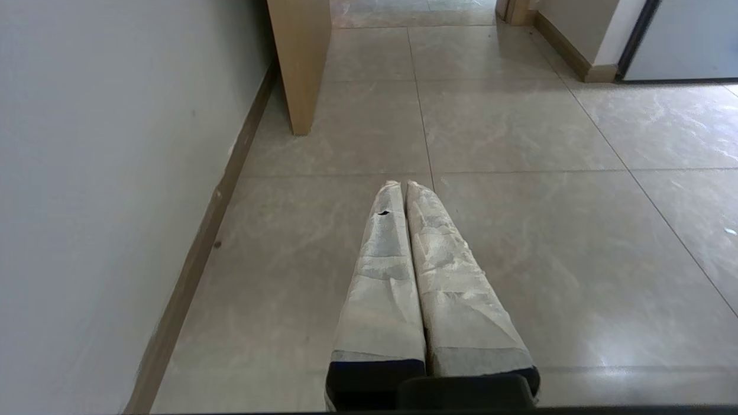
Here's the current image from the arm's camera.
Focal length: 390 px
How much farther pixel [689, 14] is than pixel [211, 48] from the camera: 32cm.
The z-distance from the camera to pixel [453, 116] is 141cm.
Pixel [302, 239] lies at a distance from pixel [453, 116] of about 75cm.
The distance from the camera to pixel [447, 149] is 127cm.
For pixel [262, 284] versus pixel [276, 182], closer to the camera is pixel [262, 284].
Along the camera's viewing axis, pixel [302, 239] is 100cm out.
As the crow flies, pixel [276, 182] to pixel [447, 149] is 56cm.
